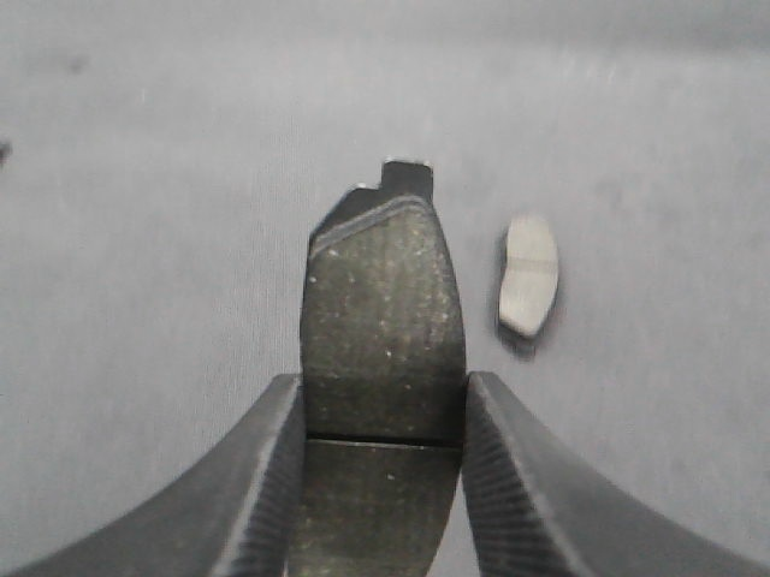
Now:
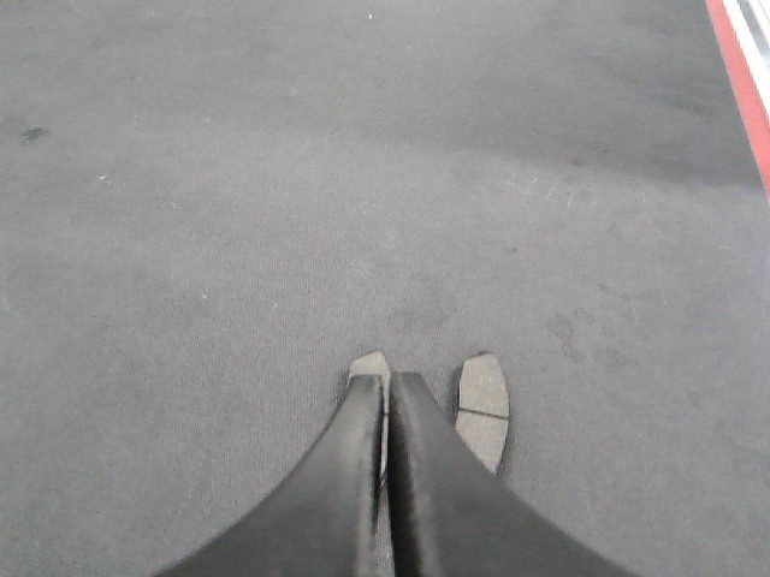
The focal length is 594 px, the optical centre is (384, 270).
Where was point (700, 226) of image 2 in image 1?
[751, 88]
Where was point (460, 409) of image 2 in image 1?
[508, 265]
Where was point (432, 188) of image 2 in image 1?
[466, 77]
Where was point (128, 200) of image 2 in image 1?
[168, 112]
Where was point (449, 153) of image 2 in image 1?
[481, 45]
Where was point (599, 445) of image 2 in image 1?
[655, 289]
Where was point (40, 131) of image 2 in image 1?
[79, 59]
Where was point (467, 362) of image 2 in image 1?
[513, 222]
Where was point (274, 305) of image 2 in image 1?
[317, 191]
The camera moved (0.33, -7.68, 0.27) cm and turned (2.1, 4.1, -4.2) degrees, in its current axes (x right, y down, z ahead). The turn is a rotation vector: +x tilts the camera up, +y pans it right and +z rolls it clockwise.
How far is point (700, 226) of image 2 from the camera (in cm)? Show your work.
Same point in image 1: (751, 88)
Lens distortion: small
Corrected for the turn = (751, 88) rotated by (-2.1, -4.1, 4.2) degrees = (702, 143)
Shift in y = 143 − 226 = -83 px
Pixels from centre = 143 − 270 = -127 px
Depth = (focal length × move down − pixels from centre × move ahead) ÷ shift = (594 × (-7.68) − (-127) × 0.27) ÷ (-83) = (-4561.92 − (-34.29)) ÷ (-83) = -4527.63 ÷ (-83) = 54.5 cm
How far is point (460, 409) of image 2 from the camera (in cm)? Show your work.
Same point in image 1: (508, 265)
Lens distortion: small
Corrected for the turn = (508, 265) rotated by (-2.1, -4.1, 4.2) degrees = (464, 294)
Shift in y = 294 − 409 = -115 px
Pixels from centre = 294 − 270 = 24 px
Depth = (focal length × move down − pixels from centre × move ahead) ÷ shift = (594 × (-7.68) − 24 × 0.27) ÷ (-115) = (-4561.92 − 6.48) ÷ (-115) = -4568.4 ÷ (-115) = 39.7 cm
